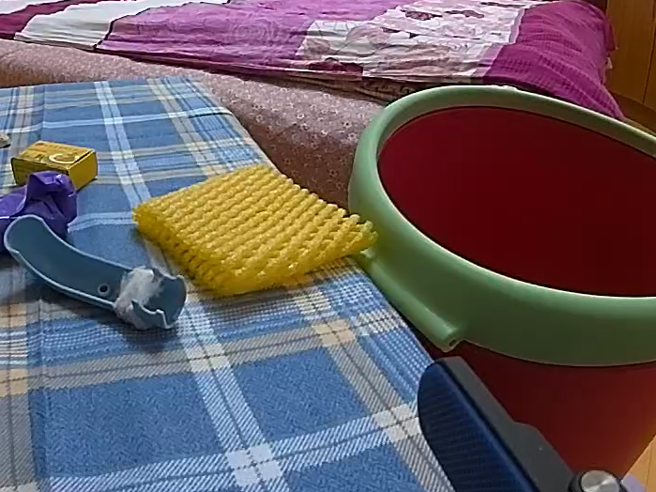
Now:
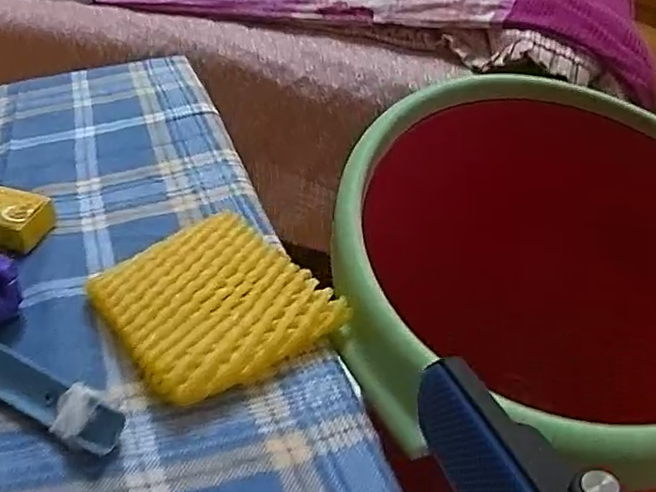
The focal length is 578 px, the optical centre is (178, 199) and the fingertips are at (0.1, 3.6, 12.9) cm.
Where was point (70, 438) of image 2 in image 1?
[136, 309]
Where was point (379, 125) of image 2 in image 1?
[388, 110]
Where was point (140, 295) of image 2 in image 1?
[190, 211]
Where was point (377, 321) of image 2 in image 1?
[402, 238]
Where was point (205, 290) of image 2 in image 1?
[248, 211]
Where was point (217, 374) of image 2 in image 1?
[267, 265]
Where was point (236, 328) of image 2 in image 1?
[280, 235]
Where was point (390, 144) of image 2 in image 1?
[397, 127]
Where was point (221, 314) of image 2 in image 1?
[266, 226]
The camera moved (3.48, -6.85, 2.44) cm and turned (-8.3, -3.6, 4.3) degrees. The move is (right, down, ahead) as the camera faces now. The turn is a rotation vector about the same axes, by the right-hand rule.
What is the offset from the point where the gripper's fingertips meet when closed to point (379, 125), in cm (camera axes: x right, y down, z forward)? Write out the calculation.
Match in image 1: (388, 110)
Lens distortion: small
Without the rotation = (388, 110) rotated by (8.3, 3.6, -4.3) degrees = (428, 0)
Disparity in y = 0 - 125 = -125 px
Pixels from centre = 0 - 199 = -199 px
Depth = (focal length * move down - pixels from centre * move ahead) / disparity = (578 * (-6.85) - (-199) * 2.44) / (-125) = (-3959.3 - (-485.56)) / (-125) = -3473.74 / (-125) = 27.8 cm
Right of the camera ~ 10.2 cm
Down from the camera ~ -3.7 cm
Offset = (right, down, depth) - fingertips = (10.2, -3.7, 27.8) - (0.1, 3.6, 12.9) = (10.1, -7.3, 14.9) cm
If I closed now, would that point be between the fingertips? no
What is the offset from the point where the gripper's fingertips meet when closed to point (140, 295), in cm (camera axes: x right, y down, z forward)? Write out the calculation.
Match in image 1: (190, 211)
Lens distortion: small
Without the rotation = (190, 211) rotated by (8.3, 3.6, -4.3) degrees = (224, 125)
Disparity in y = 125 - 295 = -170 px
Pixels from centre = 125 - 199 = -74 px
Depth = (focal length * move down - pixels from centre * move ahead) / disparity = (578 * (-6.85) - (-74) * 2.44) / (-170) = (-3959.3 - (-180.56)) / (-170) = -3778.74 / (-170) = 22.2 cm
Right of the camera = (x - centre x) * depth / focal length = (140 - 178) * 22.2 / 578 = -1.5 cm
Down from the camera = (y - centre y) * depth / focal length = (295 - 199) * 22.2 / 578 = 3.7 cm
Offset = (right, down, depth) - fingertips = (-1.5, 3.7, 22.2) - (0.1, 3.6, 12.9) = (-1.6, 0.1, 9.3) cm
If I closed now, would that point be between the fingertips? no
